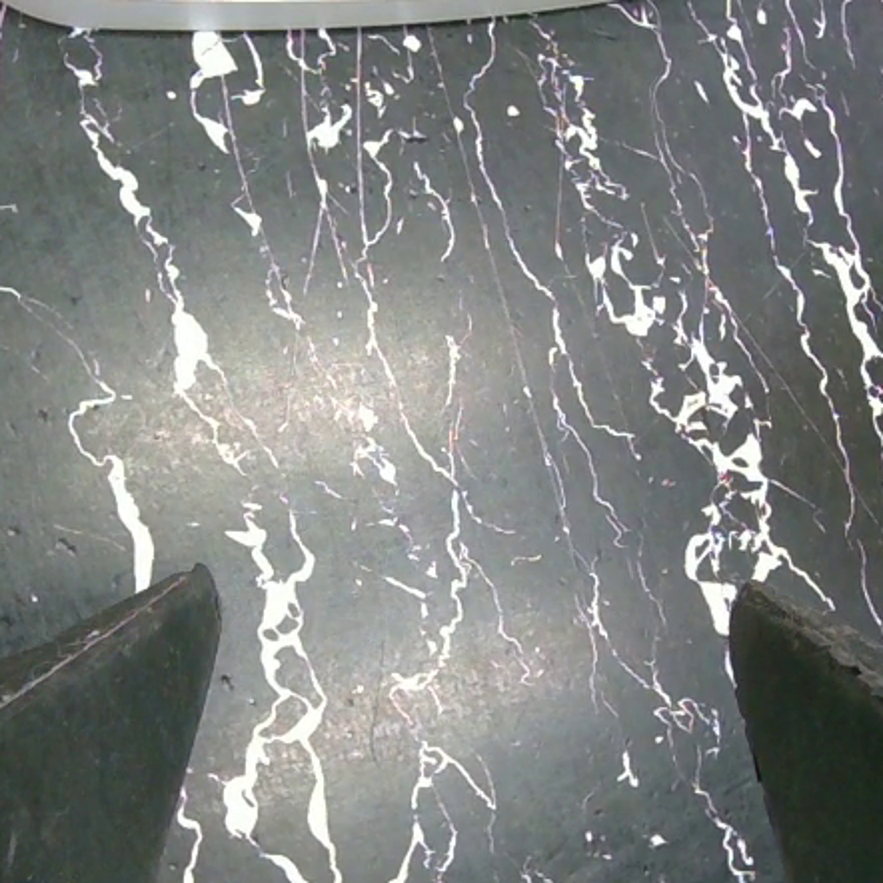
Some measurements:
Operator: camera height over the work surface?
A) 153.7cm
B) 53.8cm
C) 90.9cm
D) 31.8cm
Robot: D
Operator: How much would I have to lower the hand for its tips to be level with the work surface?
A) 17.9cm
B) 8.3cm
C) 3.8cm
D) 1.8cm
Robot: A
